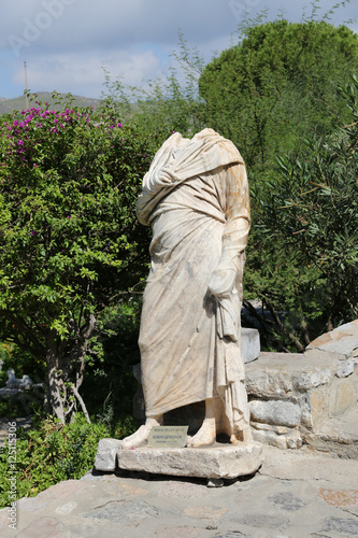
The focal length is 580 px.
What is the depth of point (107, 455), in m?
3.826
